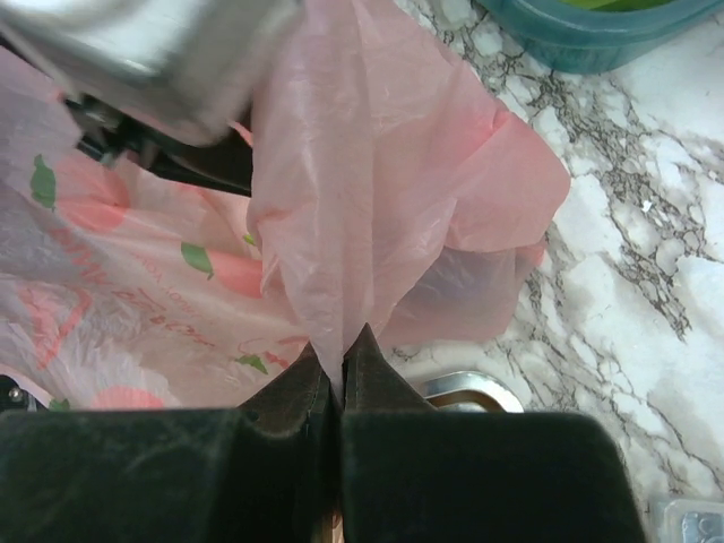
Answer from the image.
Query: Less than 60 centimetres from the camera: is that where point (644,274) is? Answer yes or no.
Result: yes
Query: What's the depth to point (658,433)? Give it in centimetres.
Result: 27.5 centimetres
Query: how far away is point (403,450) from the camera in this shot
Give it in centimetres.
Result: 3.2 centimetres
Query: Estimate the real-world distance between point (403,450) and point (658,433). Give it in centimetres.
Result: 31.5 centimetres
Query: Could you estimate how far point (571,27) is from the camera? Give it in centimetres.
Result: 25.0 centimetres
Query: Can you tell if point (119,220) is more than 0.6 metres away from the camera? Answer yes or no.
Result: no
